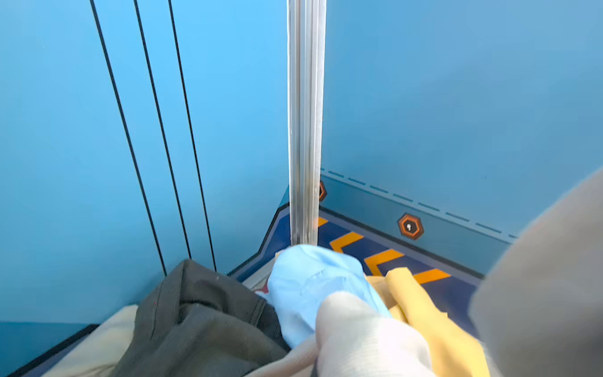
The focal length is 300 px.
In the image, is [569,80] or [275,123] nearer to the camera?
[569,80]

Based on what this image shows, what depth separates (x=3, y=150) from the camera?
0.282 m

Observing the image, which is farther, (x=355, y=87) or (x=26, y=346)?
(x=355, y=87)

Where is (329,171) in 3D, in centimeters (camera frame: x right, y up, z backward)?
(5.6, 3.0, -56.6)

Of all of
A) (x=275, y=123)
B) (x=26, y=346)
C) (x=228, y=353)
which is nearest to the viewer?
(x=228, y=353)

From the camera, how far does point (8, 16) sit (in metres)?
0.263

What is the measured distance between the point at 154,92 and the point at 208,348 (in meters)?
0.259

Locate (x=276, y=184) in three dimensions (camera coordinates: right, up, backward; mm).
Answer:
(-42, 6, -562)

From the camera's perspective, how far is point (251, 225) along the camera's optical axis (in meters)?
0.543

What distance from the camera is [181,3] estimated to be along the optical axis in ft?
1.155

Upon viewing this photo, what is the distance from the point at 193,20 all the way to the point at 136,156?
15.9 cm

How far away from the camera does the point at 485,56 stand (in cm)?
34.1

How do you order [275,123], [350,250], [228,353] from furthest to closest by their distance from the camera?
[350,250], [275,123], [228,353]

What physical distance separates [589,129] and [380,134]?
0.261 meters

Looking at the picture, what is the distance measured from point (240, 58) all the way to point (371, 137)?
0.725 feet

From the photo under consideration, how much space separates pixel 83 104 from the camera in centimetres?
31.3

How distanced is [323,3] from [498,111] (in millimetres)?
288

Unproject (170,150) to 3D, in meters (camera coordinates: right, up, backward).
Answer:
(-0.155, 0.042, -0.391)

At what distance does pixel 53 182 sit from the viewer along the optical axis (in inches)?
12.33

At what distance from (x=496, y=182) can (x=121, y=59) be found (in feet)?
1.498

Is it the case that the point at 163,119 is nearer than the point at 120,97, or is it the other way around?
the point at 120,97

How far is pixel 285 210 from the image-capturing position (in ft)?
1.997

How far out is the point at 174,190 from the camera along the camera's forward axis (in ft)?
1.342
